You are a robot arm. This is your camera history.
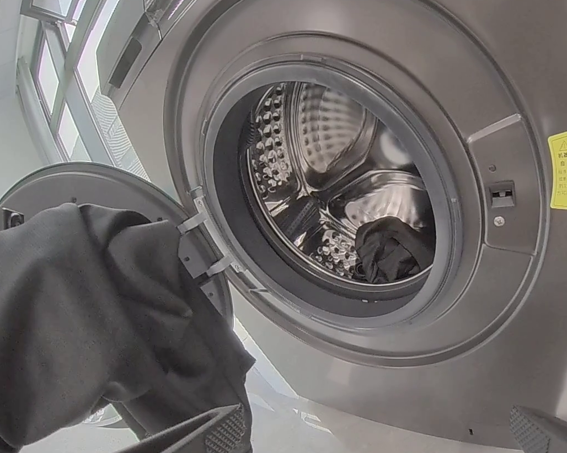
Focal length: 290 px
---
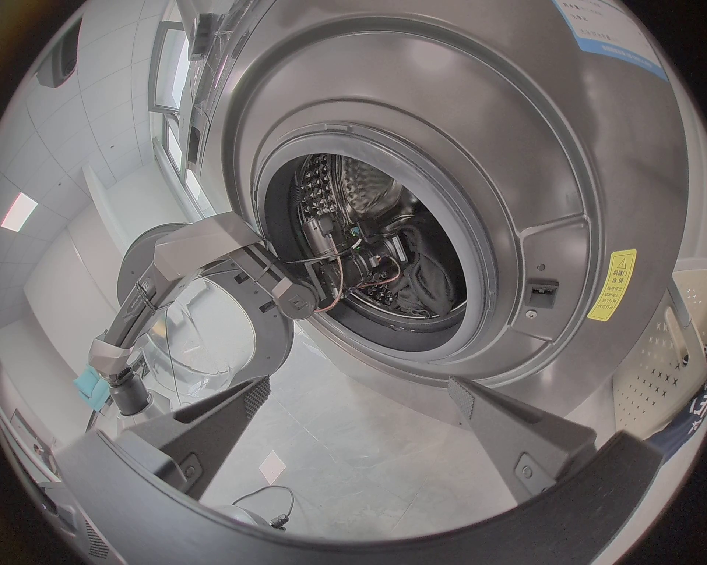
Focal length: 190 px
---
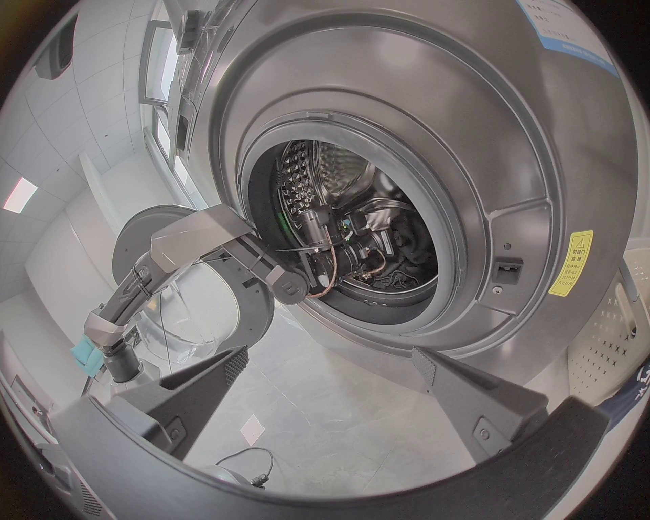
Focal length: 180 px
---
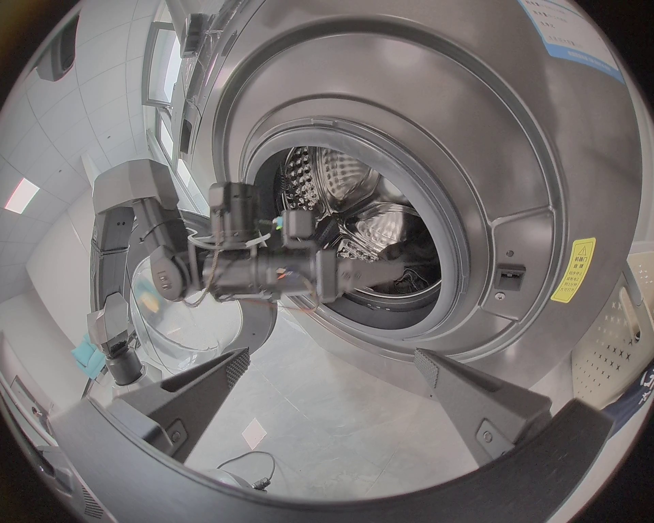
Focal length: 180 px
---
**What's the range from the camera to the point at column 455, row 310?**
14.5 cm.

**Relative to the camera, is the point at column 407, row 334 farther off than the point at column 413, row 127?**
Yes.

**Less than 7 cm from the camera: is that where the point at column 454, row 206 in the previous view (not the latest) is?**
No.

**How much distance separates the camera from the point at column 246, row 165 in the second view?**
19.5 cm.

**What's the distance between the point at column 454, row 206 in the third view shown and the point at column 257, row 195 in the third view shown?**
25.9 cm.

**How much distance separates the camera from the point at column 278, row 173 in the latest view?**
24.8 cm.

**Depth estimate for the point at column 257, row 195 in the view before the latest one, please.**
25.7 cm.

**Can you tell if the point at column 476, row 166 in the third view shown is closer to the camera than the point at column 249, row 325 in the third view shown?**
Yes.

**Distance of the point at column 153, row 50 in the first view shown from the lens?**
31.9 cm.

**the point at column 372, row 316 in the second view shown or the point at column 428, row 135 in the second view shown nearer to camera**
The point at column 428, row 135 in the second view shown.

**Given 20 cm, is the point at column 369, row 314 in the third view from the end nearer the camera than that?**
No.

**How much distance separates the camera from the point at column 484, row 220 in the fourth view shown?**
8.9 cm.

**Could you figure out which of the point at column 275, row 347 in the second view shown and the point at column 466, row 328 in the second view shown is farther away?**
The point at column 275, row 347 in the second view shown.

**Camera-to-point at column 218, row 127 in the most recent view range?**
16.8 cm.

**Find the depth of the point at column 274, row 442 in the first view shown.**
56.4 cm.

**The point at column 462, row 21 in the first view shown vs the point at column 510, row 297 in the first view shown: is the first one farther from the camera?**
No.

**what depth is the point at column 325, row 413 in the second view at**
55.3 cm.

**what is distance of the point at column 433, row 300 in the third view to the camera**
15.8 cm.

